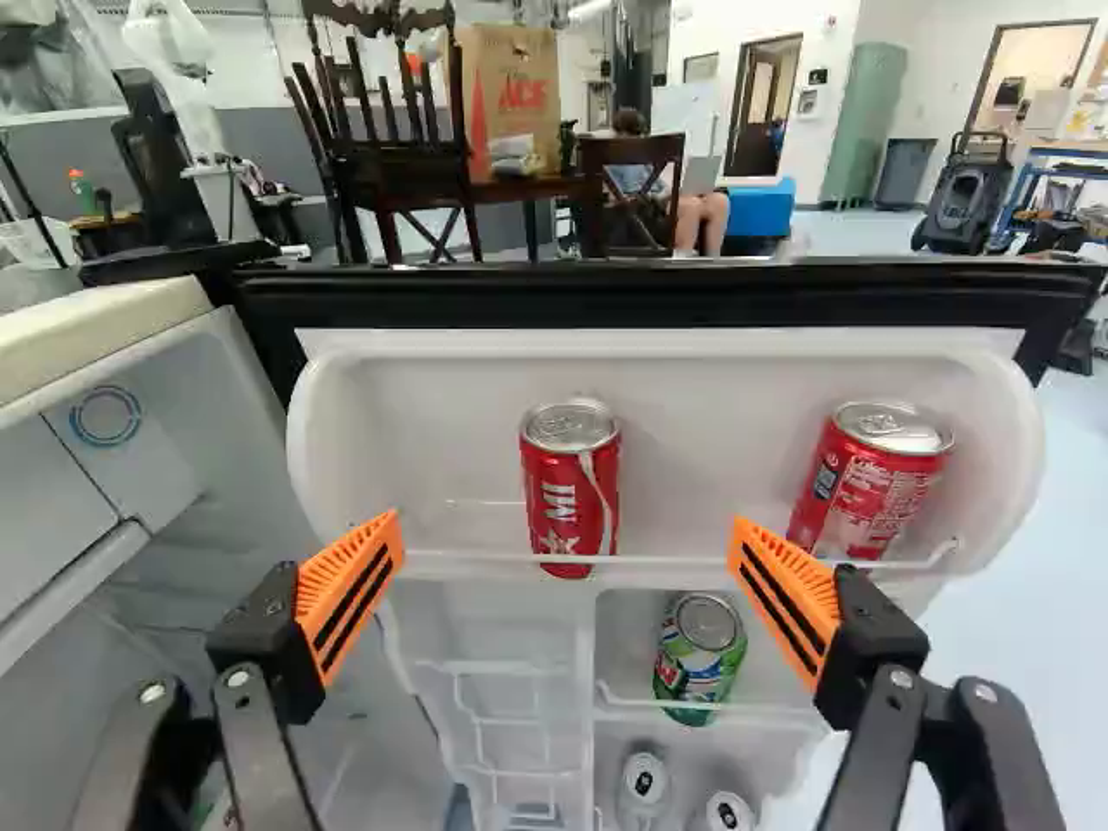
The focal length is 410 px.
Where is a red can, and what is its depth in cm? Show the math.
Location: (572, 437)
Endpoints: (569, 400), (569, 553)
Size in the image = 553 - 400 = 153 px
Actual size ~ 8.9 cm
Depth = focal length * actual size / size in the image = 410 * 8.9 / 153 = 23.8 cm
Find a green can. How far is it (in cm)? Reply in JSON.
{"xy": [702, 644], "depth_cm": 31.3}
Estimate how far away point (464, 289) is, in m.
0.22
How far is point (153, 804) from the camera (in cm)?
7.9
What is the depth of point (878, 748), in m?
0.09
